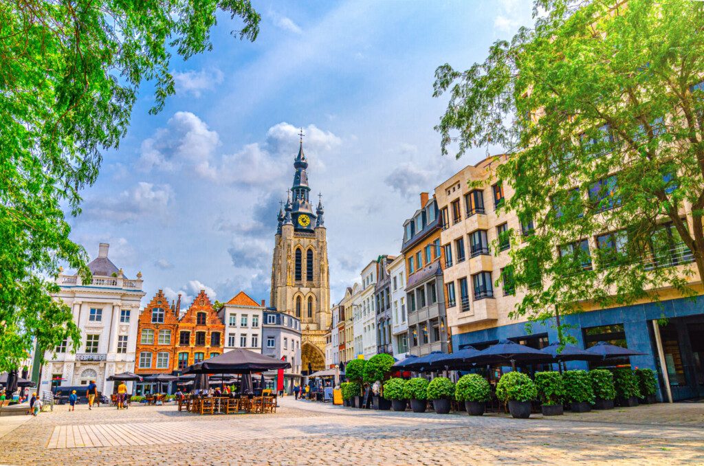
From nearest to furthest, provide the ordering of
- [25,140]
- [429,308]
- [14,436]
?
[25,140] → [14,436] → [429,308]

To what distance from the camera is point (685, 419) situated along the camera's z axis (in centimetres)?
1262

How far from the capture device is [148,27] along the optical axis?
6539 millimetres

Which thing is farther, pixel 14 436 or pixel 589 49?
pixel 14 436

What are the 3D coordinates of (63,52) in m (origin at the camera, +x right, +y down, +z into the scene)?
(-3.64, -2.28, 6.24)

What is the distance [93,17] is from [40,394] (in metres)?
56.1

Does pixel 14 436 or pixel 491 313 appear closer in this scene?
pixel 14 436

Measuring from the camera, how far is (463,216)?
1259 inches

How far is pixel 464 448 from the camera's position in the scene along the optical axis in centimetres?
863

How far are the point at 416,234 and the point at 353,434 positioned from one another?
28.7 m

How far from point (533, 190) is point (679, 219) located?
11.1 ft

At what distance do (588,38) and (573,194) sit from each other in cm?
419

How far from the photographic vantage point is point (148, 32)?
6672 millimetres

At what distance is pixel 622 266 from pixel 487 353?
602 cm

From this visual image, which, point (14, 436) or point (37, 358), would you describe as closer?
point (14, 436)

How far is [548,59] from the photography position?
489 inches

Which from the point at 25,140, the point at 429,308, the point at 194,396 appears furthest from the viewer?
the point at 429,308

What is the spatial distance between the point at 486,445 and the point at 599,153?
834cm

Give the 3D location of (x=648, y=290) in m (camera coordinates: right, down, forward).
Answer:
(11.54, 2.23, 19.23)

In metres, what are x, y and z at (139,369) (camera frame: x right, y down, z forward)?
(-24.31, 15.64, 56.66)

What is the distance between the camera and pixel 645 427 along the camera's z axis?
11281 millimetres

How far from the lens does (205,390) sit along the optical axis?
85.3 ft

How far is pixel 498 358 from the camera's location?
59.5ft
